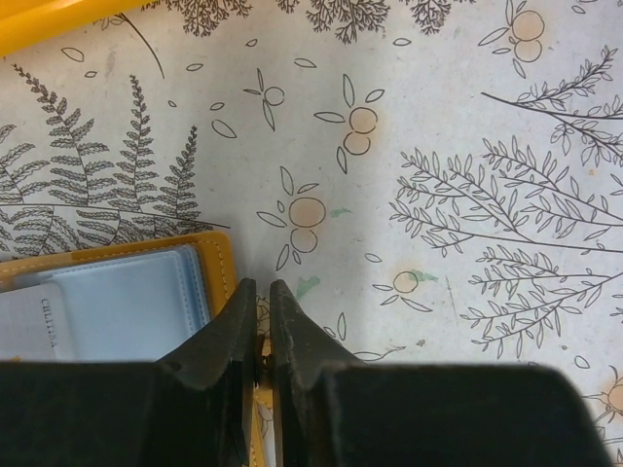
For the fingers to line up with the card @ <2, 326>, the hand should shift 92 mm to the left.
